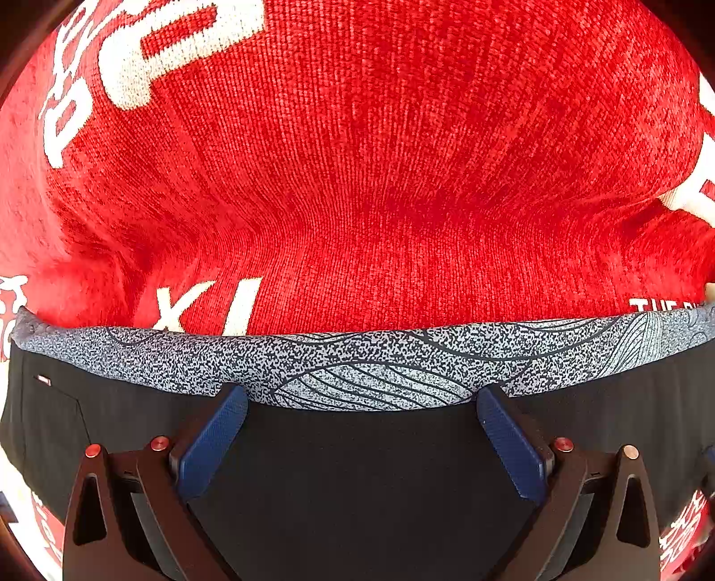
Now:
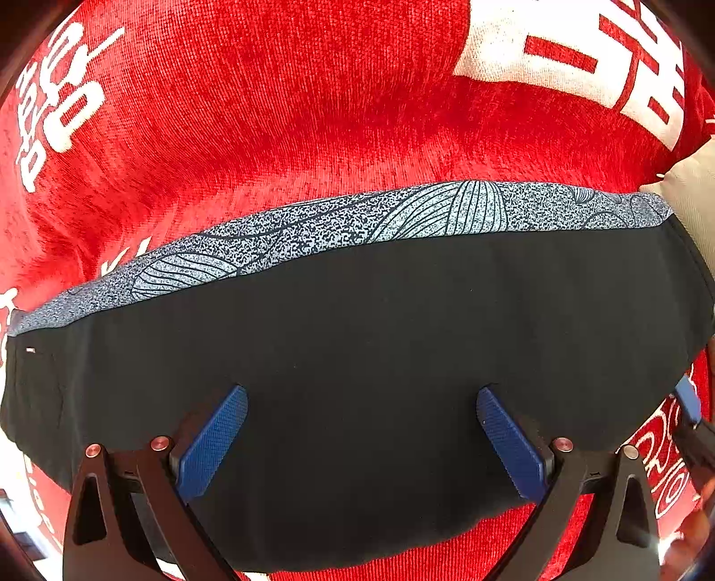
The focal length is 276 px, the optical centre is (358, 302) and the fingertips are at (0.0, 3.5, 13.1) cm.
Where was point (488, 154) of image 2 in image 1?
[634, 260]
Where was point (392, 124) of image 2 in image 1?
[586, 219]
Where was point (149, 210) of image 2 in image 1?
[254, 234]
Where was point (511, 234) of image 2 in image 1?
[660, 361]
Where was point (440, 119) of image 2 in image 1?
[617, 224]
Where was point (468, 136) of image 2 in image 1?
[627, 242]
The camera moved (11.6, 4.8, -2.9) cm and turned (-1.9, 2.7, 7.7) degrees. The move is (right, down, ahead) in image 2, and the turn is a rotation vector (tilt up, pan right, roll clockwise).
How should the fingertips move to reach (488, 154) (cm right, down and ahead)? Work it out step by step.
In image 1: (634, 260)
Lens distortion: too large to triangulate
Depth ≈ 17.8 cm
Right of the camera ≈ 10.3 cm
Down from the camera ≈ -11.8 cm
Offset = (right, down, depth) − fingertips = (10.3, -11.8, 17.8) − (0.0, 3.5, 13.1) = (10.3, -15.3, 4.7) cm
If I closed now, would that point be between the fingertips? no
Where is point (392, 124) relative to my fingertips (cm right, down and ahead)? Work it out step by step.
In image 1: (586, 219)
Lens distortion: too large to triangulate
Depth ≈ 16.7 cm
Right of the camera ≈ 2.4 cm
Down from the camera ≈ -12.8 cm
Offset = (right, down, depth) − fingertips = (2.4, -12.8, 16.7) − (0.0, 3.5, 13.1) = (2.4, -16.3, 3.6) cm
If I closed now, would that point be between the fingertips? no
